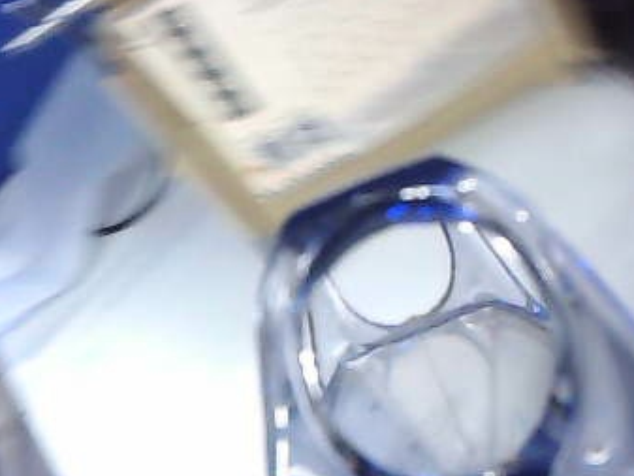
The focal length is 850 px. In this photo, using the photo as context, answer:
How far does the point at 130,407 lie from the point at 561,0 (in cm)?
30.1

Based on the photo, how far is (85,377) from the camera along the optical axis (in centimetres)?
49.6

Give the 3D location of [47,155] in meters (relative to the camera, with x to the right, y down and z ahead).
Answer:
(-0.178, -0.054, 0.579)

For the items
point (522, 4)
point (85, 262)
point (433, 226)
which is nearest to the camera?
point (522, 4)

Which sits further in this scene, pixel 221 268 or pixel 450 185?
pixel 221 268

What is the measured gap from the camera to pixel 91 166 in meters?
0.560

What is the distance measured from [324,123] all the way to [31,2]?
23.2 cm

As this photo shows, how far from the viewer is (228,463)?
0.422 meters

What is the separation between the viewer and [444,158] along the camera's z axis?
1.428 ft

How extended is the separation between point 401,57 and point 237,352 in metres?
0.172

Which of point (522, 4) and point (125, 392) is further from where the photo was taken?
point (125, 392)

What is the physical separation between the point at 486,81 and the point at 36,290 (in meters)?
0.308

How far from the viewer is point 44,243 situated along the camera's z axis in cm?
55.5

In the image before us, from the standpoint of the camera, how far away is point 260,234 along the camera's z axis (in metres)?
0.446

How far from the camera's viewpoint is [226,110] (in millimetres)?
410

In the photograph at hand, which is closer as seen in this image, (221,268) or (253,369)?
(253,369)

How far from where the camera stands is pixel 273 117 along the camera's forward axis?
1.352 ft

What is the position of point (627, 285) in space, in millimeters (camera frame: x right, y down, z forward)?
(133, 20, 362)

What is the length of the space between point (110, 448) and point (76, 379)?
55 millimetres

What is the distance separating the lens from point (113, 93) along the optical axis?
57.9 cm

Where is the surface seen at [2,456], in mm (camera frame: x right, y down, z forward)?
(-556, 387, 1513)

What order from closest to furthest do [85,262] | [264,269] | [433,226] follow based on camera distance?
[433,226] → [264,269] → [85,262]

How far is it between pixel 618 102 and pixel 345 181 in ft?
0.441
